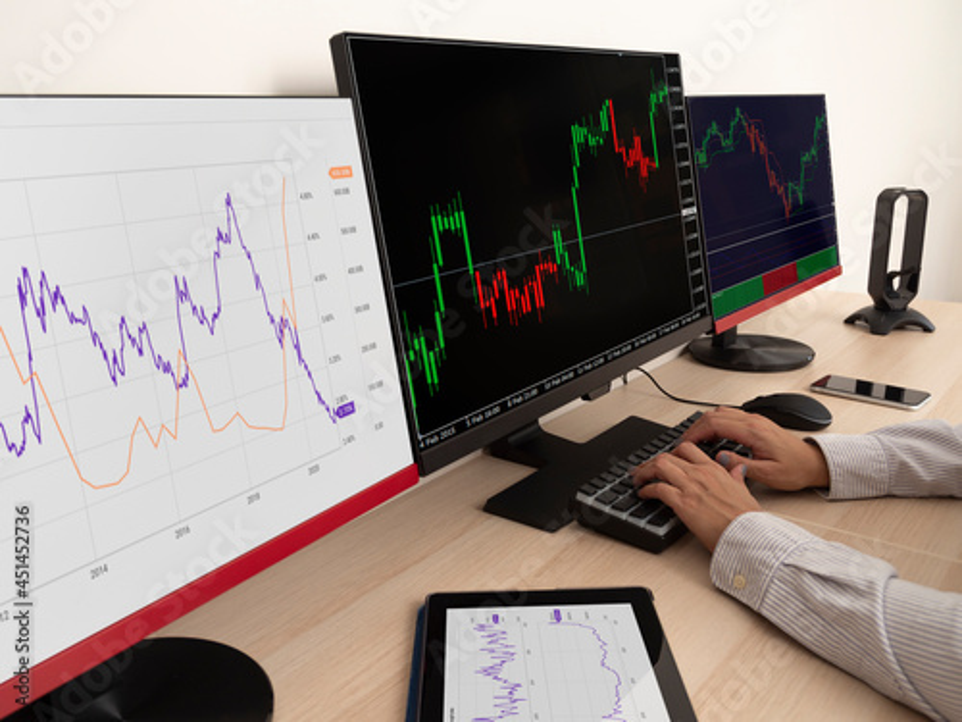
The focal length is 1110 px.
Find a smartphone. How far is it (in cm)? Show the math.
Position in the image: (870, 391)
Opposite edges: (812, 384), (928, 399)
Apparent size = sqrt((928 - 812)**2 + (399 - 384)**2) = 117 px
Actual size ~ 13.7 cm
Depth = focal length * actual size / apparent size = 1110 * 13.7 / 117 = 130.0 cm
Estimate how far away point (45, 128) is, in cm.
74.8
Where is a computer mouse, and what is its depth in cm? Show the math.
Position in the image: (791, 411)
Opposite edges: (741, 405), (830, 418)
Apparent size = sqrt((830 - 741)**2 + (418 - 405)**2) = 90 px
Actual size ~ 9.9 cm
Depth = focal length * actual size / apparent size = 1110 * 9.9 / 90 = 122.1 cm
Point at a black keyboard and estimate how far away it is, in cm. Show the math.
Position in the image: (624, 501)
Opposite edges: (595, 530), (726, 439)
Apparent size = sqrt((726 - 595)**2 + (530 - 439)**2) = 160 px
Actual size ~ 14.6 cm
Depth = focal length * actual size / apparent size = 1110 * 14.6 / 160 = 101.3 cm
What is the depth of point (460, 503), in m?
1.111
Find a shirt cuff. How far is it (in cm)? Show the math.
Position in the image: (755, 555)
Opposite edges: (722, 590), (785, 522)
Apparent size = sqrt((785 - 722)**2 + (590 - 522)**2) = 93 px
Actual size ~ 7.8 cm
Depth = focal length * actual size / apparent size = 1110 * 7.8 / 93 = 93.1 cm
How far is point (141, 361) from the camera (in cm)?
79.0
